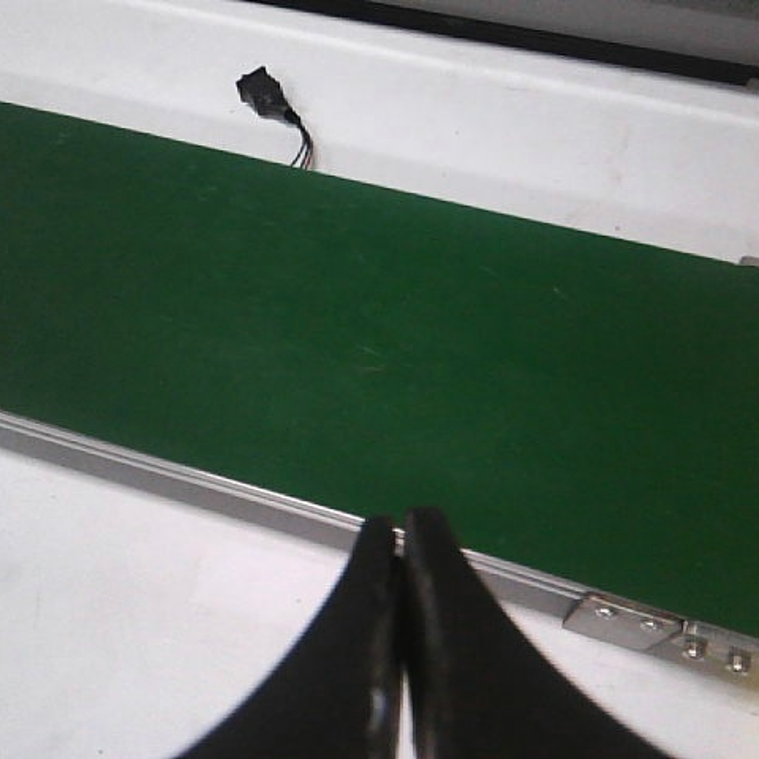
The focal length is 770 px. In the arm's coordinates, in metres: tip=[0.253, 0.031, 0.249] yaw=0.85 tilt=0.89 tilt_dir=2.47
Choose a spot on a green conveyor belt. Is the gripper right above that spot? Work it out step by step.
Green conveyor belt: pixel (661, 427)
Where the gripper would land: (442, 705)
Offset right in the picture: about 0.086 m
Offset up in the picture: about 0.090 m
Picture right, in the arm's axes = (cos(yaw), sin(yaw)) = (cos(0.85), sin(0.85)) = (0.660, 0.751)
Picture up, in the arm's axes = (-sin(yaw), cos(yaw)) = (-0.751, 0.660)
Move = offset right * picture right + offset up * picture up = 0.086 * (0.660, 0.751) + 0.090 * (-0.751, 0.660) = (-0.011, 0.124) m
New position = tip + move = (0.253, 0.031) + (-0.011, 0.124) = (0.242, 0.155) m
Distance to move = sqrt((-0.011)^2 + 0.124^2) = 0.124 m
Lined up (within 0.02 m)? 0.124 >= 0.02, so no
